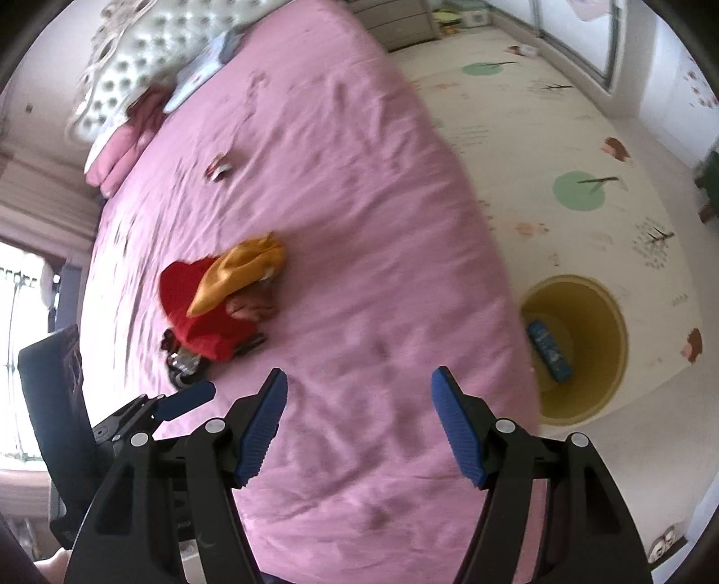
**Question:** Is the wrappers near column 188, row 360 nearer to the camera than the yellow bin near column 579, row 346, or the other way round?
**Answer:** The wrappers.

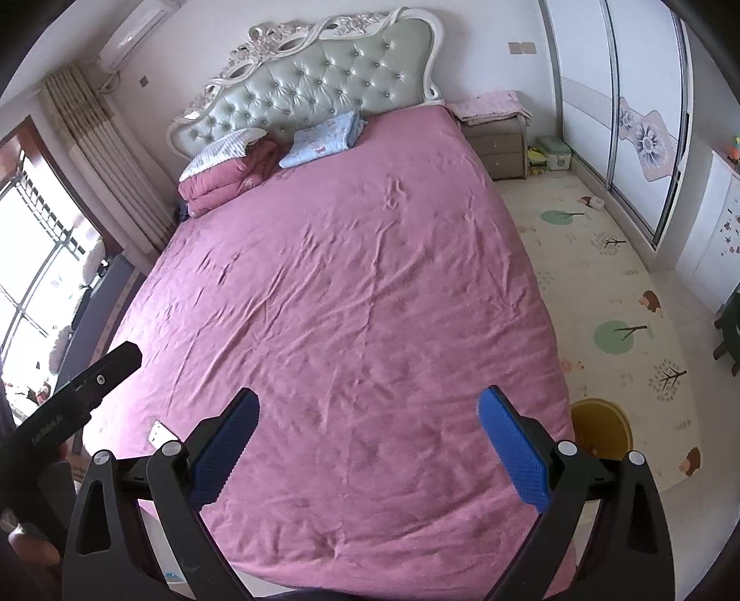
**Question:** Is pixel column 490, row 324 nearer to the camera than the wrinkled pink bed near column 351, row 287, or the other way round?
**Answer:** Pixel column 490, row 324.

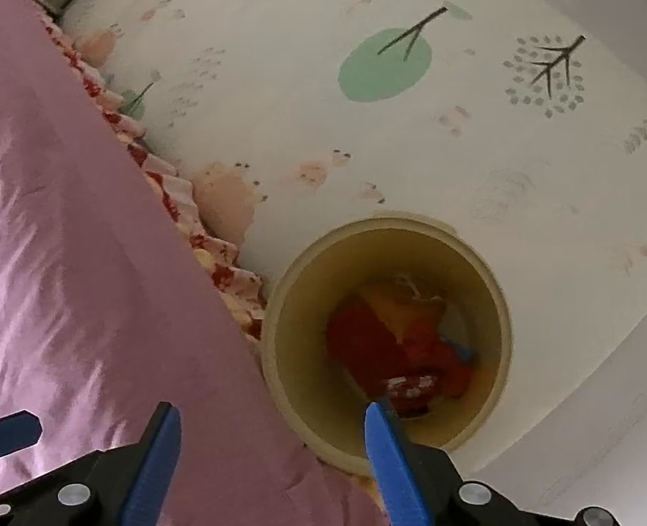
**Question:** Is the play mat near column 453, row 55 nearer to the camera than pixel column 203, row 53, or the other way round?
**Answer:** The play mat near column 453, row 55.

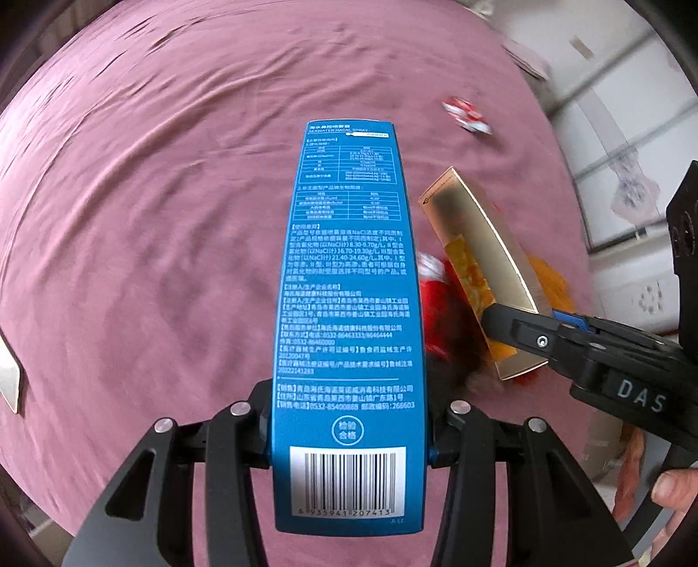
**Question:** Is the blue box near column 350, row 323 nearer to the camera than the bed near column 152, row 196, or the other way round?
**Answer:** The blue box.

